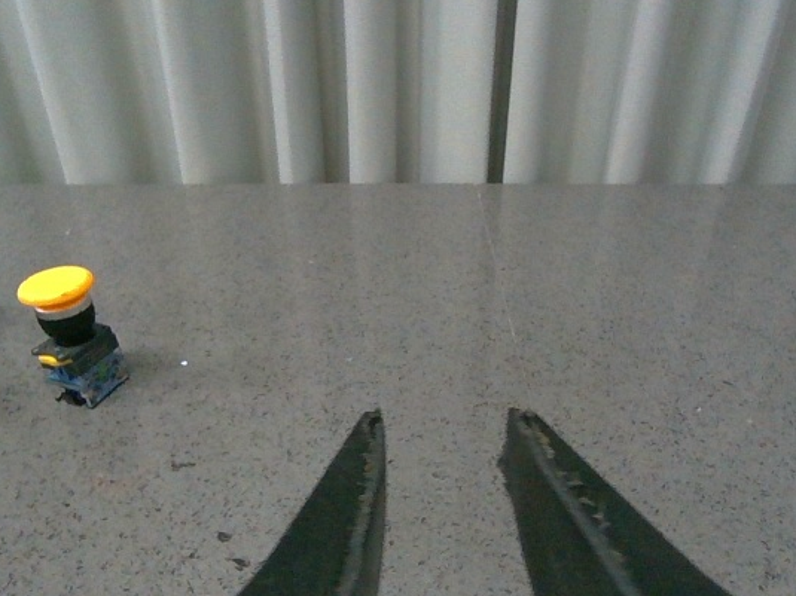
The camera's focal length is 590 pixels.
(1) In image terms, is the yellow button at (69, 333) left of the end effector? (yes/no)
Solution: yes
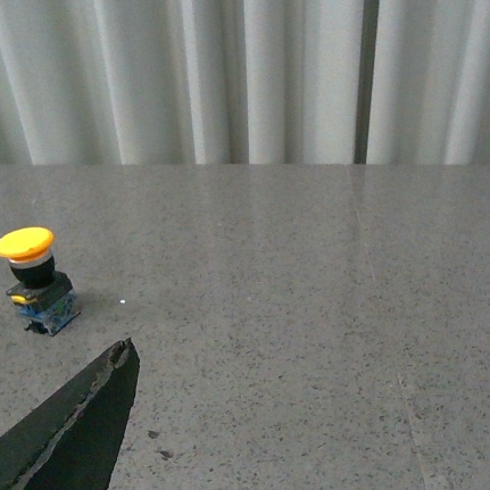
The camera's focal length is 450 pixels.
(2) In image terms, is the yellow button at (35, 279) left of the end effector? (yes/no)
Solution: yes
